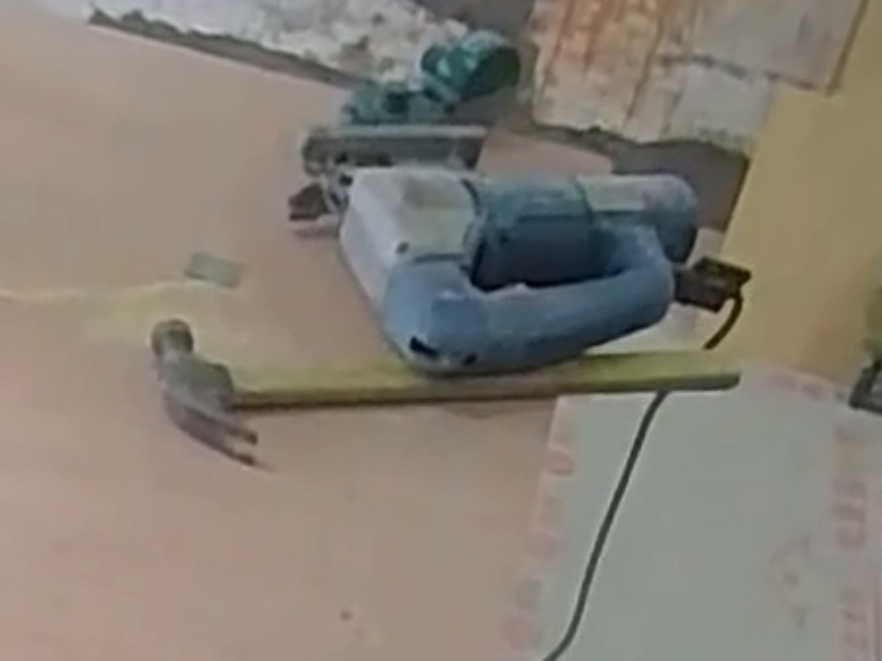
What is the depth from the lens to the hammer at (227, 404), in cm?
94.8
